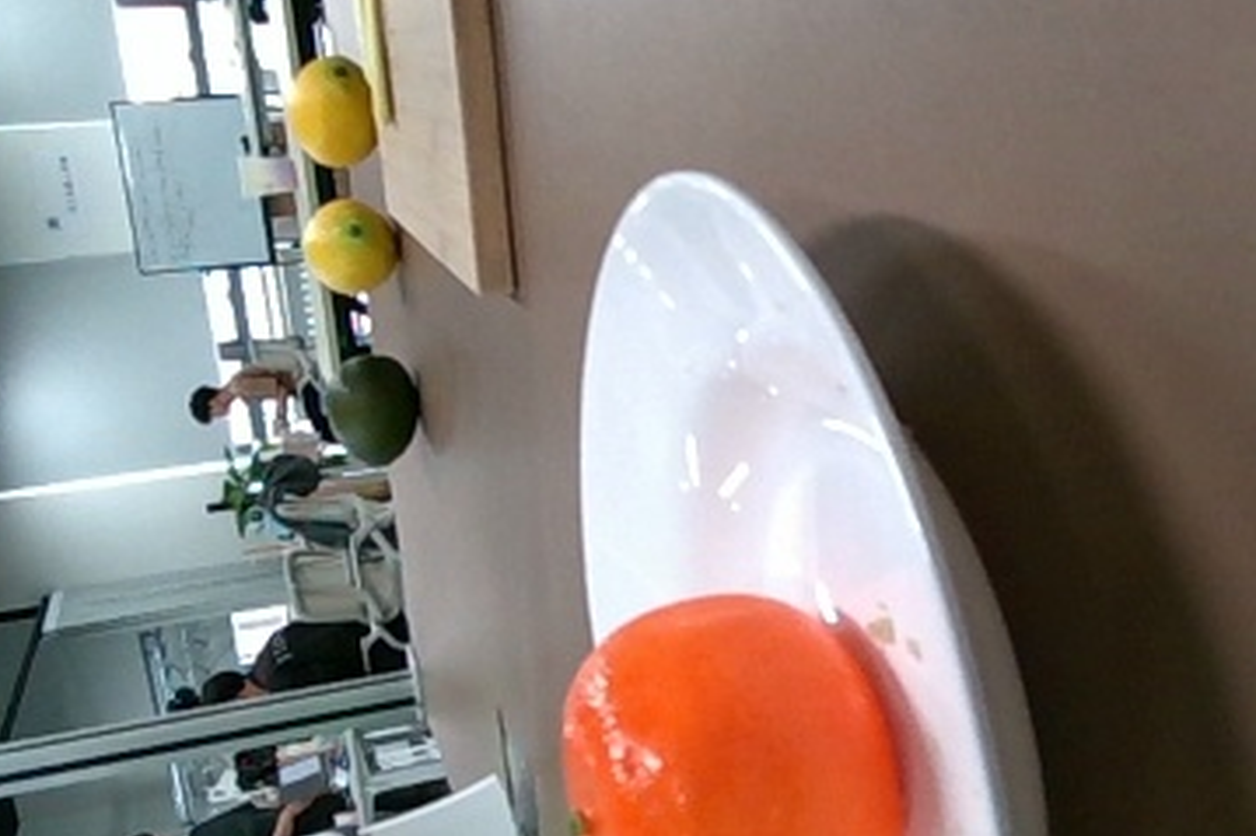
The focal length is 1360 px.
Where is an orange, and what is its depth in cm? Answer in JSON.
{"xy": [732, 767], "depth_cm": 23.2}
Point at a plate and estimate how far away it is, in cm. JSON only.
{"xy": [746, 459], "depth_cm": 29.0}
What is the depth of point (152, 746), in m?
1.318
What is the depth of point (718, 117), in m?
0.318
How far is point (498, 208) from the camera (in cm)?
56.7
